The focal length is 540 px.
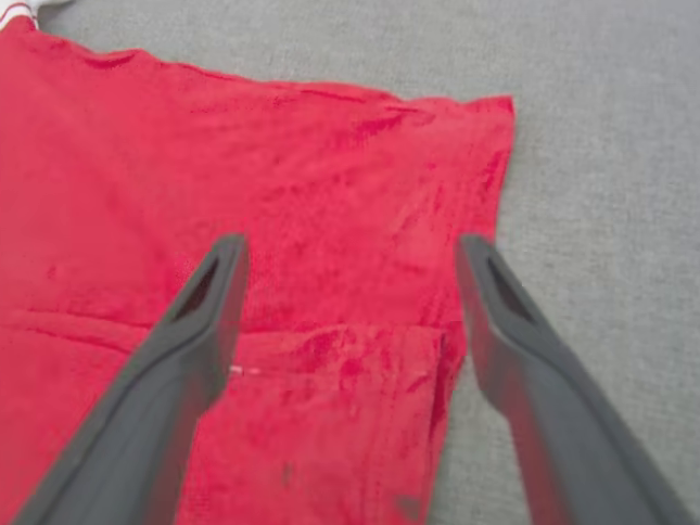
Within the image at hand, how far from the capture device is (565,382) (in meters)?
0.07

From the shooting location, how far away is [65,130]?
10.71 inches

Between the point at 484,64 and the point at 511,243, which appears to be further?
the point at 484,64

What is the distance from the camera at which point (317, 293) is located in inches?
8.33

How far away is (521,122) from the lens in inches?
9.83

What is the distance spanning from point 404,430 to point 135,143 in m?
0.19

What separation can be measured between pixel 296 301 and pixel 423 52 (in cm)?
15.9

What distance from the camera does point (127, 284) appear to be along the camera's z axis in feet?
0.73

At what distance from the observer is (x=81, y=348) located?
209mm

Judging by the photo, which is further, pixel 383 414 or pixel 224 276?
pixel 383 414

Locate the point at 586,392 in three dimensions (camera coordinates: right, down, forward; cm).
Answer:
(3.2, 1.7, 7.3)

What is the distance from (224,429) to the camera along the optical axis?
0.19 metres

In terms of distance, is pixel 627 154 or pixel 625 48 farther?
pixel 625 48

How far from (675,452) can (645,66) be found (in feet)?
0.62

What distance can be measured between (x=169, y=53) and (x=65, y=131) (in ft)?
0.25

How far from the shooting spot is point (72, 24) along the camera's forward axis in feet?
1.08

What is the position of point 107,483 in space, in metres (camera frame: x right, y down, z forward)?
(-0.029, 0.026, 0.064)

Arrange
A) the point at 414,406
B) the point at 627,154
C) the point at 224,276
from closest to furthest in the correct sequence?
the point at 224,276, the point at 414,406, the point at 627,154

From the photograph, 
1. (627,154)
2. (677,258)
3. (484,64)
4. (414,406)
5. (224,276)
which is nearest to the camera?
(224,276)

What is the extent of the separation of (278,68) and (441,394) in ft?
0.63

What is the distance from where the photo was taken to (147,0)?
335 mm

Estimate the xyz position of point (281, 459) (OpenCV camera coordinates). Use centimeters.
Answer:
(-2.3, 6.6, 18.4)

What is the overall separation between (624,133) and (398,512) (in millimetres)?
191
